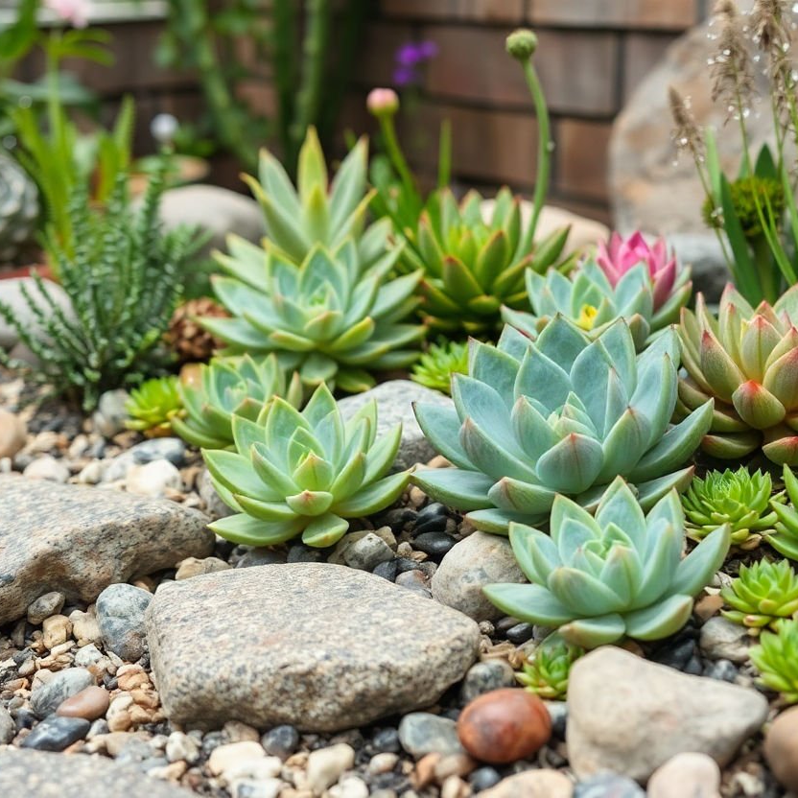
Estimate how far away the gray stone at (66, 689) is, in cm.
110.1
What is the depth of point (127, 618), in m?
1.154
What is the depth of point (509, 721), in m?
1.008
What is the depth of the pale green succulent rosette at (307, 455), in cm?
117.4
